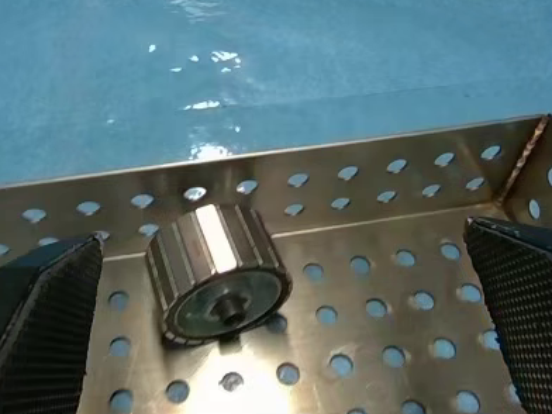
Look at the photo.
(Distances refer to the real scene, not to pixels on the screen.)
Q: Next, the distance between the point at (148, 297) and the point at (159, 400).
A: 3.3 cm
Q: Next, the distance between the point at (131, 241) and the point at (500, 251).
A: 11.8 cm
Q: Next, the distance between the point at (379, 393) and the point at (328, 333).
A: 2.3 cm
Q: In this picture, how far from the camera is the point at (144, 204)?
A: 16.7 cm
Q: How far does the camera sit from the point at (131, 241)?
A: 17.9 cm
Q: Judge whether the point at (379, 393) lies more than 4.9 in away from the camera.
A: Yes
